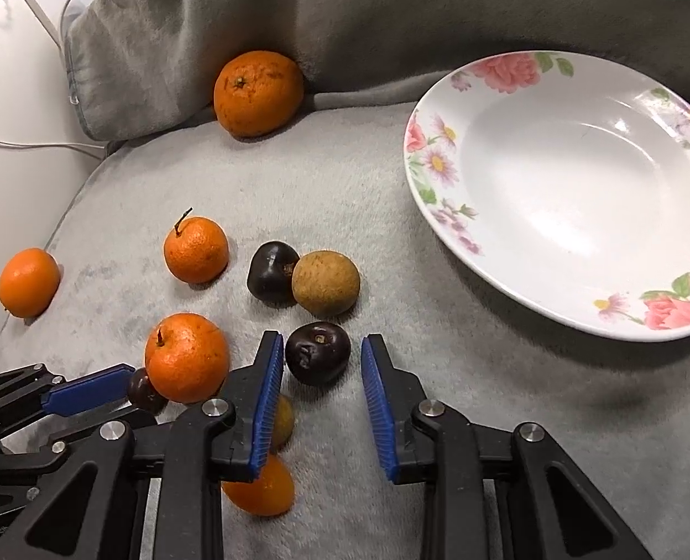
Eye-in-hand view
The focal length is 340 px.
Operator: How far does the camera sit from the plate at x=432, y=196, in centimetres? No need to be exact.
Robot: 12
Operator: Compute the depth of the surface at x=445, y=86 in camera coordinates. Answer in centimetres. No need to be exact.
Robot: 15
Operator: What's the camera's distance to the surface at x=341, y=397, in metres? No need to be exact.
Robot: 0.12
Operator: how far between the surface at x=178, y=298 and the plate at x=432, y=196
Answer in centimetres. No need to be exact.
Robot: 15
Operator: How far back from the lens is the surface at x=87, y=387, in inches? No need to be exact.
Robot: 5
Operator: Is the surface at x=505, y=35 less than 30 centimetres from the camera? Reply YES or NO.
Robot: YES
